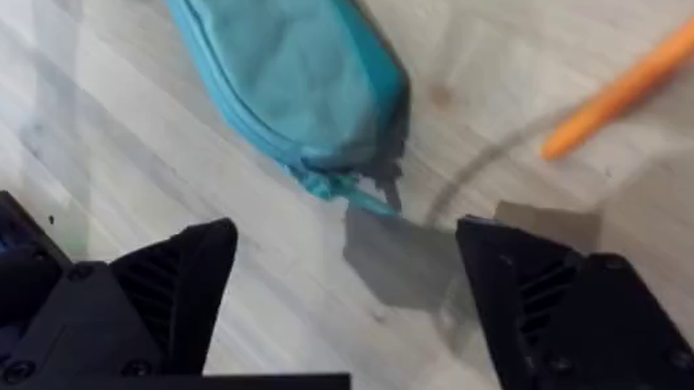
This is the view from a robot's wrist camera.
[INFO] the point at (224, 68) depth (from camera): 20 centimeters
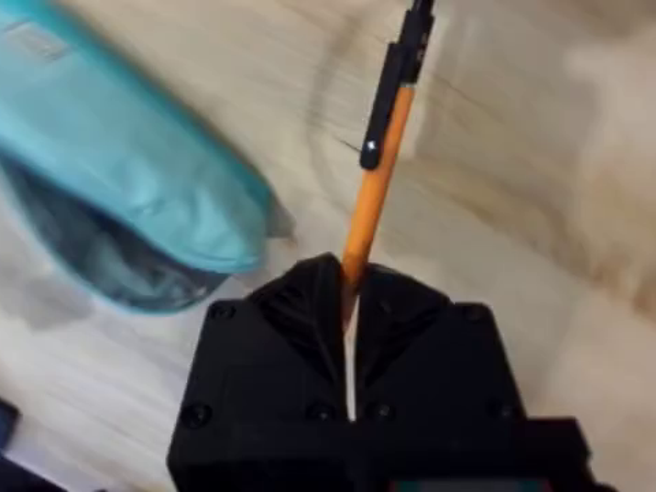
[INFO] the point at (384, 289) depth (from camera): 18 centimeters
